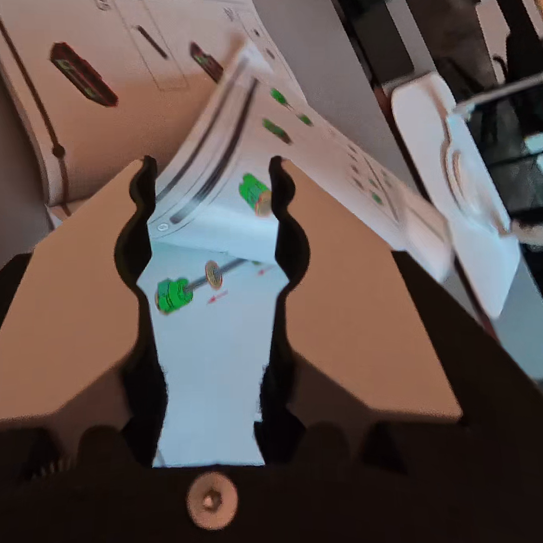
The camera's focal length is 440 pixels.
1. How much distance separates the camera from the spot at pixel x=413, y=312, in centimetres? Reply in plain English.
Relative to the camera, the spot at pixel x=413, y=312 sits at a depth of 8.5 centimetres.
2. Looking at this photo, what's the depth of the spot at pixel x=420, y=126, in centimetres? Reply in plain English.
From where the picture was taken, the spot at pixel x=420, y=126 is about 41.0 centimetres away.
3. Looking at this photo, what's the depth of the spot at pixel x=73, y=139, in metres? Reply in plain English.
From the viewpoint of this photo, the spot at pixel x=73, y=139 is 0.155 metres away.
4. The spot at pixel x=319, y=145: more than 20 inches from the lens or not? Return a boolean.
False
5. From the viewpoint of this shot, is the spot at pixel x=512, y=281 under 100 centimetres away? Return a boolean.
True
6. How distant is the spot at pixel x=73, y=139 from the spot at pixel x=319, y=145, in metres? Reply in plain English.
The Euclidean distance from the spot at pixel x=319, y=145 to the spot at pixel x=73, y=139 measures 0.157 metres.
